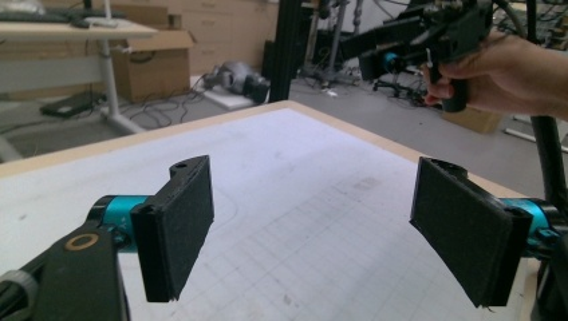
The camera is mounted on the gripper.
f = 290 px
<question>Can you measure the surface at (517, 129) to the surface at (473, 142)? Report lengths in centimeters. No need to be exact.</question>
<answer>82 cm</answer>
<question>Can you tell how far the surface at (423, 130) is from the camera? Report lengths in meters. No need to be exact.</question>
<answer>2.63 m</answer>
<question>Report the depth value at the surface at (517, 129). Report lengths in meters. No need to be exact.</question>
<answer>2.90 m</answer>
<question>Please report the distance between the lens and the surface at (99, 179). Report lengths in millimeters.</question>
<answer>367 mm</answer>
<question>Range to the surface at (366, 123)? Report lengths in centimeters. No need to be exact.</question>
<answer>257 cm</answer>
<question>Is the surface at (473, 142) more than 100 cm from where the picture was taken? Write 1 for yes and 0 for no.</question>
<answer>1</answer>
